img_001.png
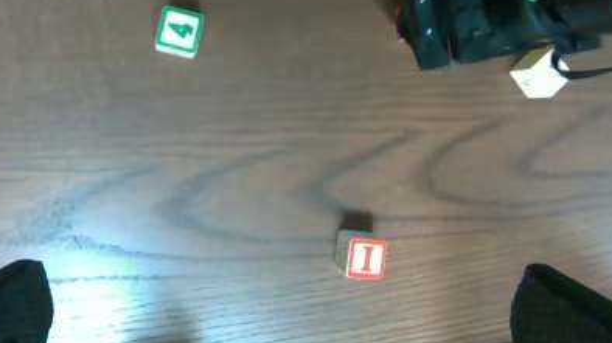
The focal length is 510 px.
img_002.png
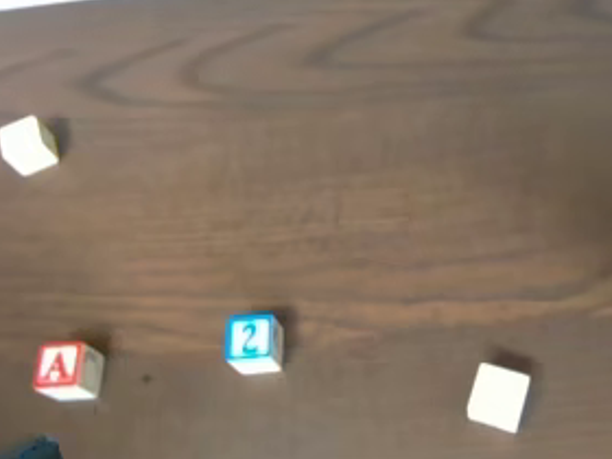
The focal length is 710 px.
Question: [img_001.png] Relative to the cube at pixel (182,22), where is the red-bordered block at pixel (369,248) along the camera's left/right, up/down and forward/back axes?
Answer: Right 14 centimetres, down 17 centimetres, forward 3 centimetres.

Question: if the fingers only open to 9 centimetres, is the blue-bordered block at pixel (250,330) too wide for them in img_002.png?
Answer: Nope.

